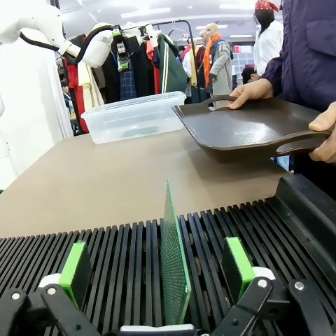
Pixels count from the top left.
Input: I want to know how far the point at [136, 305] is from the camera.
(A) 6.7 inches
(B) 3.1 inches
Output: (A) 6.7 inches
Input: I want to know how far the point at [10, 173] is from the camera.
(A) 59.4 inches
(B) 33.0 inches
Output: (B) 33.0 inches
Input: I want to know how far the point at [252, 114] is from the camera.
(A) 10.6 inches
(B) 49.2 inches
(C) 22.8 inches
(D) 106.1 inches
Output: (C) 22.8 inches
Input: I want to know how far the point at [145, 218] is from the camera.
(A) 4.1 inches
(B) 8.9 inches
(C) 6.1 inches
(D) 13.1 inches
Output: (D) 13.1 inches
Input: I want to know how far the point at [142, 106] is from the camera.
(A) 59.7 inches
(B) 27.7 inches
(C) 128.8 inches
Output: (B) 27.7 inches
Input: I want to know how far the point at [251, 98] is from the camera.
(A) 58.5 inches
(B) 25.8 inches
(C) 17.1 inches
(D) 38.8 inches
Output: (B) 25.8 inches
